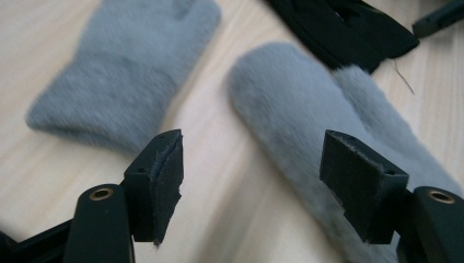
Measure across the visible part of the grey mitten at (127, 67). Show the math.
Actual span ≈ 7.9 cm
Endpoints: (81, 41), (174, 93)
Apparent span = sqrt((174 - 81)^2 + (93 - 41)^2) = 107 px
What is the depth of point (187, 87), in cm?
20.2
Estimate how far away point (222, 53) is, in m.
0.224
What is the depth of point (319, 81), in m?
0.174
